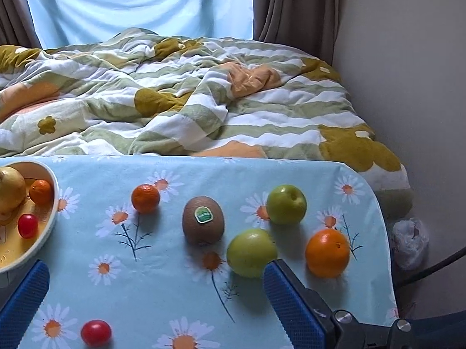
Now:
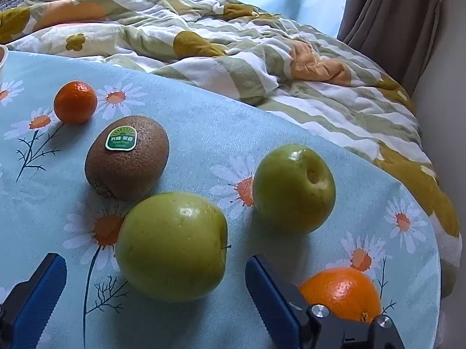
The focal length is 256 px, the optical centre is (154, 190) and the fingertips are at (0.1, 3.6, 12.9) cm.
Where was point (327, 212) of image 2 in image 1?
[305, 209]
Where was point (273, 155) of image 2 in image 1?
[273, 195]
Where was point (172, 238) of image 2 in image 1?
[258, 249]
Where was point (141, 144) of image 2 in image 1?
[213, 214]
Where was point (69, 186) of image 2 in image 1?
[175, 250]
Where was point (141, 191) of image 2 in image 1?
[220, 236]
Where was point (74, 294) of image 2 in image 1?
[213, 299]
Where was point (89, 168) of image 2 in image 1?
[190, 236]
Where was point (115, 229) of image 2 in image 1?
[215, 259]
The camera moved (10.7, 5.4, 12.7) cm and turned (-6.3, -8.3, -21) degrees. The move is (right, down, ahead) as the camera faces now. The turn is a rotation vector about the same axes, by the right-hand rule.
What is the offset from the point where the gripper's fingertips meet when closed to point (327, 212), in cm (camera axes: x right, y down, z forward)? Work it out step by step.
Match in image 1: (305, 209)
Lens distortion: too large to triangulate
Estimated depth ≈ 11.6 cm
Right of the camera ≈ 9.4 cm
Down from the camera ≈ 1.2 cm
From the fingertips = (right, down, depth) - fingertips = (9.4, 1.2, 11.6) - (0.1, 3.6, 12.9) = (9.3, -2.4, -1.3) cm
Between the fingers? no
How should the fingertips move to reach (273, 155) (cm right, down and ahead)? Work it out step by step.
Match in image 1: (273, 195)
Lens distortion: too large to triangulate
Estimated depth ≈ 13.4 cm
Right of the camera ≈ 6.8 cm
Down from the camera ≈ -2.0 cm
From the fingertips = (right, down, depth) - fingertips = (6.8, -2.0, 13.4) - (0.1, 3.6, 12.9) = (6.7, -5.6, 0.5) cm
Between the fingers? no
